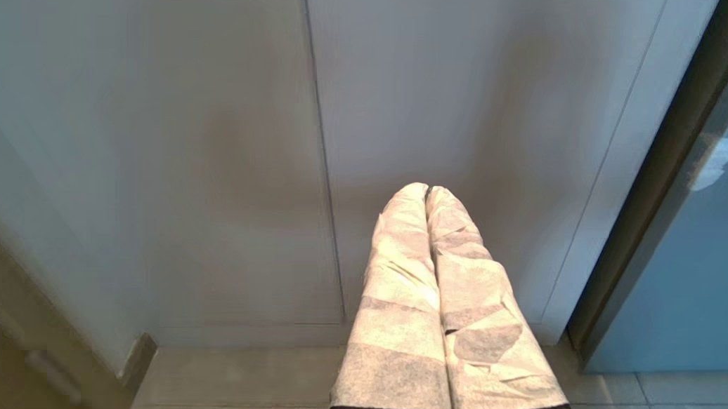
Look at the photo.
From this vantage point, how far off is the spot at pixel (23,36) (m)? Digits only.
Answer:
0.613
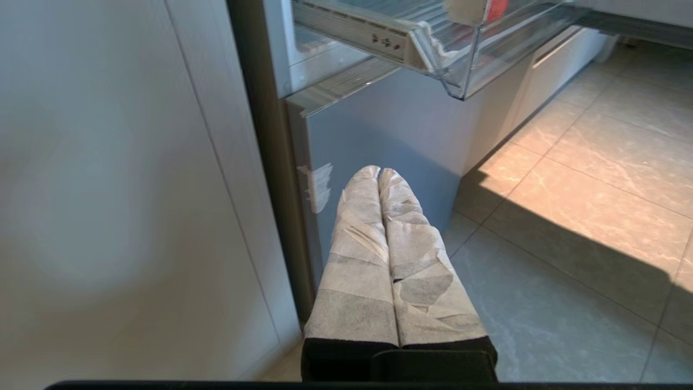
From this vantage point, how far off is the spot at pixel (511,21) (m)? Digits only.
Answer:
0.511
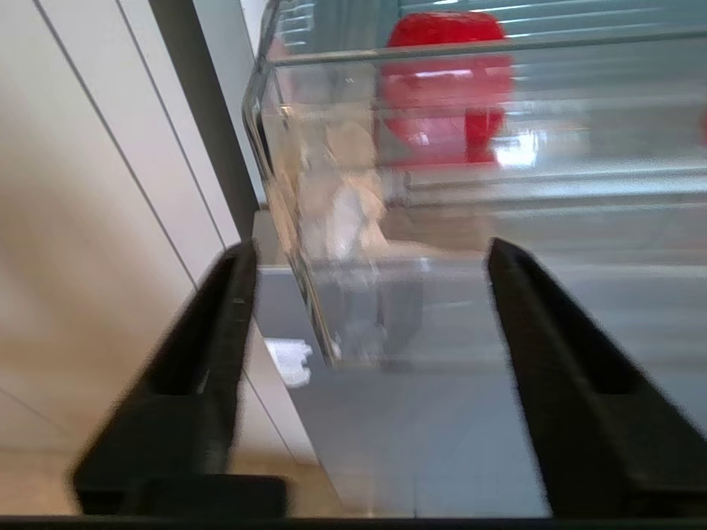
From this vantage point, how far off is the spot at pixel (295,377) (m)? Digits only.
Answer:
0.447
